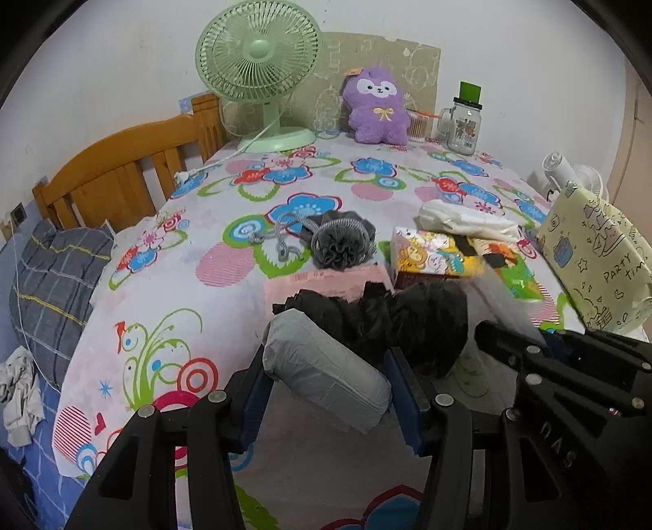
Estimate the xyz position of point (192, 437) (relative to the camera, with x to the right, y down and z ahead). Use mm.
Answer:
(-39, 44, 54)

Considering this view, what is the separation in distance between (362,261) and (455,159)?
0.434 meters

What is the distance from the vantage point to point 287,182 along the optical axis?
320 mm

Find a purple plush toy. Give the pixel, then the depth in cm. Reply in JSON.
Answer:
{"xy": [377, 108], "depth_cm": 42.4}

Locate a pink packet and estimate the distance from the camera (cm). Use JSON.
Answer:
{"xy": [326, 283], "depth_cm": 17.8}

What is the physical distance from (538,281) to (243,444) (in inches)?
11.07

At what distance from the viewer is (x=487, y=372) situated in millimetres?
136

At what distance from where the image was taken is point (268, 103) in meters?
0.403

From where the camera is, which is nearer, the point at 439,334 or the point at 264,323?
the point at 439,334

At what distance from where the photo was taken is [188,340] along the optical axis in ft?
0.504

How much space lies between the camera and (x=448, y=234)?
0.196m

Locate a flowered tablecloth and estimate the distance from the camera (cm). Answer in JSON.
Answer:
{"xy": [163, 310], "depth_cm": 17.1}

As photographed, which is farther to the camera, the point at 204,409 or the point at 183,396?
the point at 183,396

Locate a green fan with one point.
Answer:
[261, 65]

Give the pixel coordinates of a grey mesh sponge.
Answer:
[342,241]

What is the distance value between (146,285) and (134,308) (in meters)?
0.027

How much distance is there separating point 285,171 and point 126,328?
30.3 centimetres

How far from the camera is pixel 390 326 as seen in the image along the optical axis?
124 mm

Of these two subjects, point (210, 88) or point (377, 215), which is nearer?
point (377, 215)

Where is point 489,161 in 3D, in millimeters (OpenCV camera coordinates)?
(403, -311, 479)

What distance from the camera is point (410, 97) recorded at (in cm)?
49.6

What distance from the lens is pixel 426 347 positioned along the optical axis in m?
0.123
